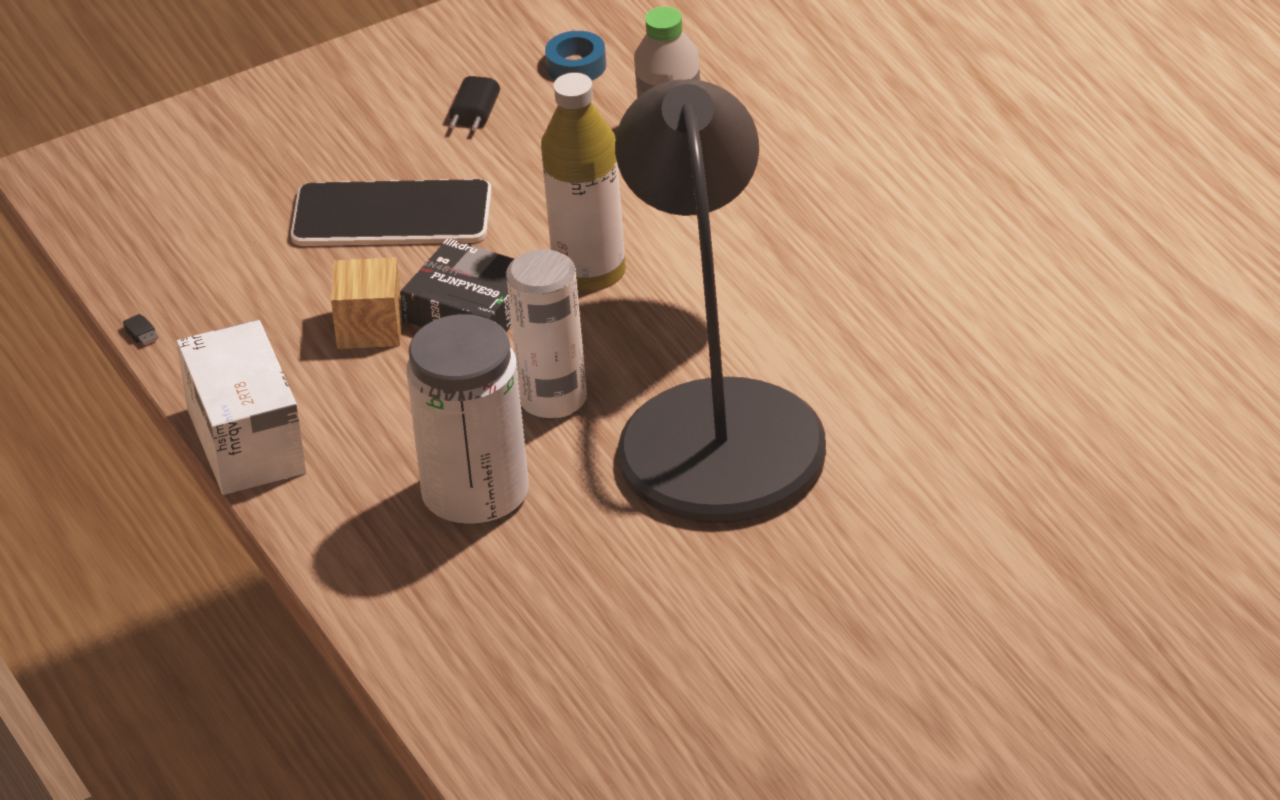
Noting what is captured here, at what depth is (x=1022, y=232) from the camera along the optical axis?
13.163ft

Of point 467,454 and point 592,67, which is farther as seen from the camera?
point 592,67

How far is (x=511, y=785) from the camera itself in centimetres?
356.6

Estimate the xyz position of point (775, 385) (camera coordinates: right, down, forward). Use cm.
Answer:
(10.5, -1.1, 385.8)

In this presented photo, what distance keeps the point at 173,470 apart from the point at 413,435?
1.369 m

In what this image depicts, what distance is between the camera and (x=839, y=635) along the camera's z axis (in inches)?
144.26

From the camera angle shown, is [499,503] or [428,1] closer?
[499,503]

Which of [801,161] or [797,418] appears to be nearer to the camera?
[797,418]

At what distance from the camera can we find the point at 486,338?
371.9cm

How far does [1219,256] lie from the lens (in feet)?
13.034

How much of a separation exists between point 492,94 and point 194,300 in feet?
1.099

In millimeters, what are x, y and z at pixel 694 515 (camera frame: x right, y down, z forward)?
(41, 88, 3761)

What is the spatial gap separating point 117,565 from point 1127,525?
1.631 m

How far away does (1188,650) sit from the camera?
3628 millimetres

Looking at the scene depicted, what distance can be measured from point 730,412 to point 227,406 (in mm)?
388

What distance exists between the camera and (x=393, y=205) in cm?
407.8

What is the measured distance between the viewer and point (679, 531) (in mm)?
3763
